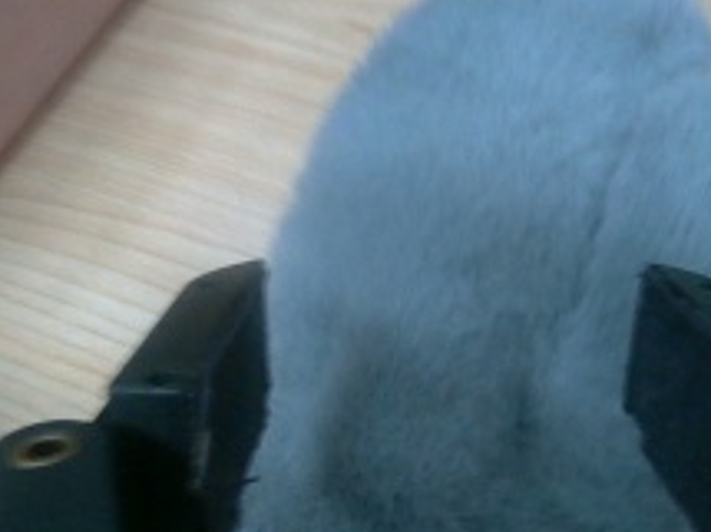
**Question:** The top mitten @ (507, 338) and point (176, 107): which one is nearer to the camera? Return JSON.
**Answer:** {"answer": "top mitten @ (507, 338)"}

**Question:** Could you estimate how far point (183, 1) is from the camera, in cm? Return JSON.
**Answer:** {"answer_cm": 28.4}

